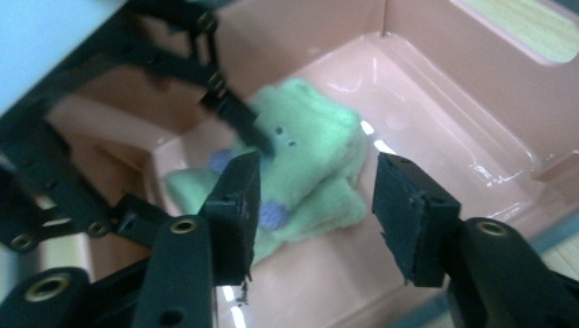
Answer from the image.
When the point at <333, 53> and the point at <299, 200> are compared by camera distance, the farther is the point at <333, 53>.
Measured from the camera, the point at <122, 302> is 6 cm away.
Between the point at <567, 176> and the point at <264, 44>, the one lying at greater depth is the point at <264, 44>.
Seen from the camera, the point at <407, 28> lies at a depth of 23 cm.
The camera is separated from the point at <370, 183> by 19 cm.
